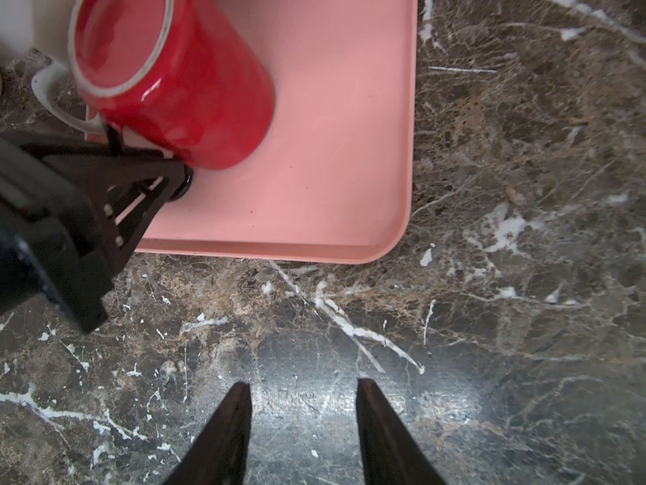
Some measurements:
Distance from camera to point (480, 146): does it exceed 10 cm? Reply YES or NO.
YES
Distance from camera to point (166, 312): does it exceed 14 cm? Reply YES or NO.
YES
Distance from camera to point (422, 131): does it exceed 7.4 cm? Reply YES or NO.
YES
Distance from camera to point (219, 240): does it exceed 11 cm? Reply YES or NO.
YES
